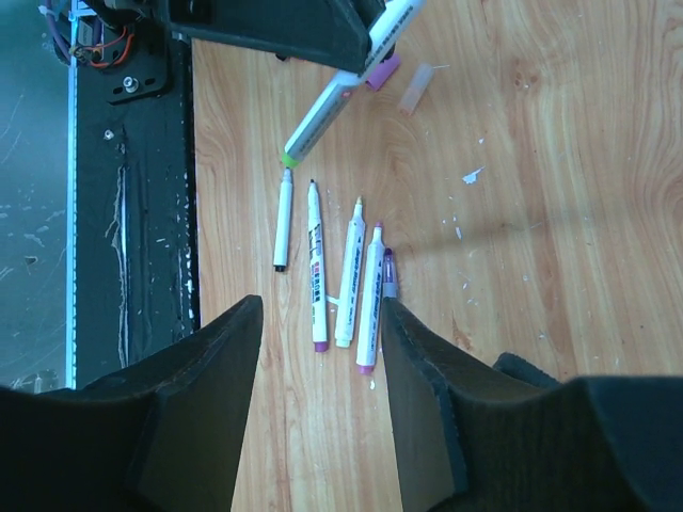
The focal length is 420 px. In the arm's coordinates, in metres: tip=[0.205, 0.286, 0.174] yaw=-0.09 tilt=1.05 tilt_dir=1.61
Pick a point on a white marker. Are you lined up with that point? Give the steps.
White marker: at (345, 328)
Where the gripper would land if it went straight down: (379, 316)
Gap right in the picture ≈ -0.024 m
Gap up in the picture ≈ -0.008 m
Picture right, in the arm's axes = (cos(yaw), sin(yaw)) = (cos(-0.09), sin(-0.09)) = (0.996, -0.090)
Picture up, in the arm's axes = (-sin(yaw), cos(yaw)) = (0.090, 0.996)
Move = gap right · picture right + gap up · picture up = -0.024 · (0.996, -0.090) + (-0.008) · (0.090, 0.996) = (-0.025, -0.006) m
New position = tip + move = (0.205, 0.286) + (-0.025, -0.006) = (0.180, 0.280) m
Distance to move = √((-0.025)² + (-0.006)²) = 0.026 m
Lined up (within 0.02 m)? 0.026 ≥ 0.02, so no
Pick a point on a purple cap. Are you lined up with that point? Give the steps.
Purple cap: at (376, 85)
Where the gripper would land if it went straight down: (379, 316)
Gap right in the picture ≈ 0.002 m
Gap up in the picture ≈ 0.179 m
Picture right, in the arm's axes = (cos(yaw), sin(yaw)) = (cos(-0.09), sin(-0.09)) = (0.996, -0.090)
Picture up, in the arm's axes = (-sin(yaw), cos(yaw)) = (0.090, 0.996)
Move = gap right · picture right + gap up · picture up = 0.002 · (0.996, -0.090) + 0.179 · (0.090, 0.996) = (0.018, 0.178) m
New position = tip + move = (0.205, 0.286) + (0.018, 0.178) = (0.223, 0.464) m
Distance to move = √(0.018² + 0.178²) = 0.179 m
Lined up (within 0.02 m)? 0.179 ≥ 0.02, so no
